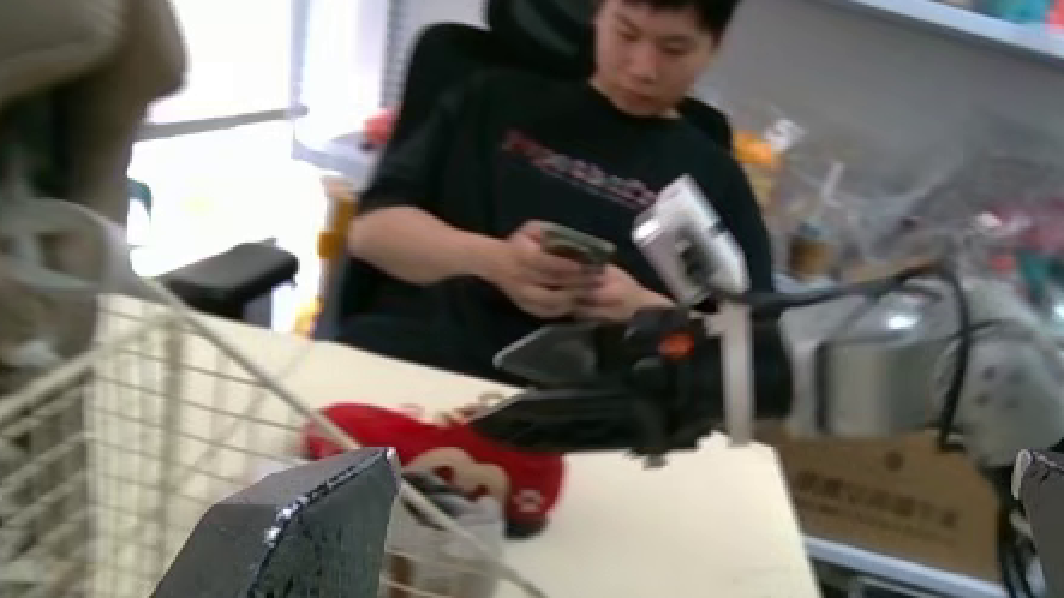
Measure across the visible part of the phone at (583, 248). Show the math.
Physical size ≈ 8.0 cm
Edge pixels: (541, 234), (612, 258)
Size in pixels = √((612 - 541)² + (258 - 234)²) = 75 px
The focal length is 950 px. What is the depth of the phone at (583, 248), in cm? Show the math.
Distance from the camera = focal length · physical size / size in pixels = 950 · 8.0 / 75 = 101.3 cm
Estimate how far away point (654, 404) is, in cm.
42.0
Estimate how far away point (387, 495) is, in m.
0.10
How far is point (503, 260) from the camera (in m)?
1.07
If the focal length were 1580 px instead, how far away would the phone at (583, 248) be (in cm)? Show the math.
Distance from the camera = focal length · physical size / size in pixels = 1580 · 8.0 / 75 = 168.5 cm
